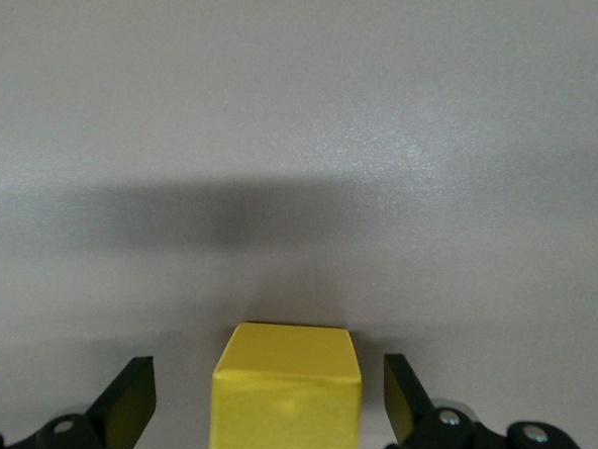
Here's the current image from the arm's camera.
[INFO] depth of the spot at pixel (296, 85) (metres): 0.16
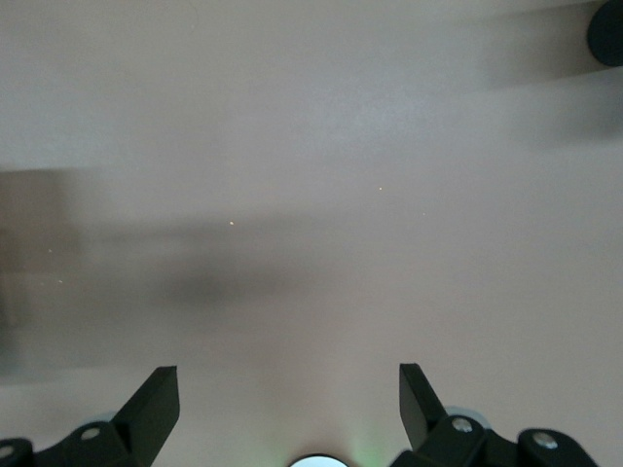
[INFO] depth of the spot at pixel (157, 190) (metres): 0.61
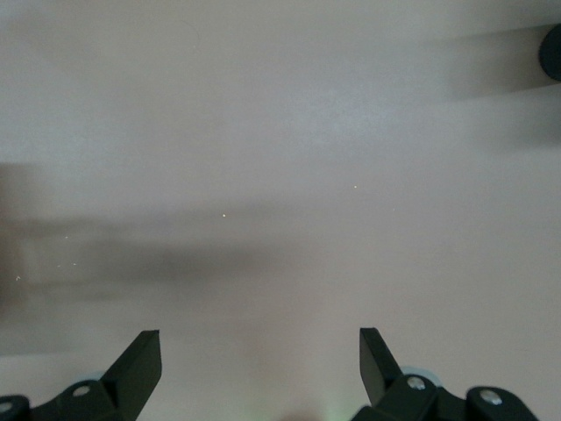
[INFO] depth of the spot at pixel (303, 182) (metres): 0.62
